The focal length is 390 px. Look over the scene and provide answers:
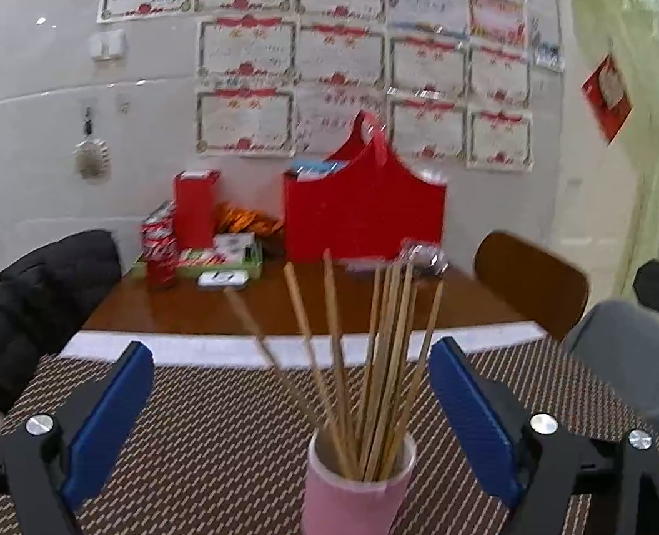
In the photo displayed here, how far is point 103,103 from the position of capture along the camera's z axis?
873 millimetres

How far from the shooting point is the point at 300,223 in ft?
3.01

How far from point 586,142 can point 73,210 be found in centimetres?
195.8

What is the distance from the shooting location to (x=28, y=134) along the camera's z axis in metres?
0.84

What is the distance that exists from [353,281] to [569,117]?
108.8 cm

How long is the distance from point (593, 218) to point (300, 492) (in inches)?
69.10

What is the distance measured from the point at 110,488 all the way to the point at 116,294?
1.578ft

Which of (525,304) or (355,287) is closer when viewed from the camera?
(355,287)

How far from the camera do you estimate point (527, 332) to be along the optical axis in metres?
0.64

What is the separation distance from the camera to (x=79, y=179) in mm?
932

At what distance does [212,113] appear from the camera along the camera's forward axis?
952 mm

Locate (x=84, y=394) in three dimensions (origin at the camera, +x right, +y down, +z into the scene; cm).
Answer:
(-6.0, 3.3, 7.9)

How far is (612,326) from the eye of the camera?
575mm

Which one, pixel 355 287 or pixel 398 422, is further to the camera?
pixel 355 287

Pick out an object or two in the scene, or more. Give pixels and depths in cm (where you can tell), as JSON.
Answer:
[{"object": "red box", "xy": [196, 208], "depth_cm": 89.7}, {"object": "red bag", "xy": [365, 211], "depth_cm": 91.7}, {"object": "brown patterned mat", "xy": [199, 461], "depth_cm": 35.2}, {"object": "wooden table", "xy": [287, 304]}, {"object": "wooden chair", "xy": [533, 286], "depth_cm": 88.4}, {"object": "pink cup", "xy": [356, 507], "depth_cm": 23.5}]

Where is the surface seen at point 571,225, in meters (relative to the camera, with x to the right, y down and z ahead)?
(1.076, -0.165, 1.449)

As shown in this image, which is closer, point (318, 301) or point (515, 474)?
point (515, 474)

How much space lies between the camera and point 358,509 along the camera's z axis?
0.776 feet
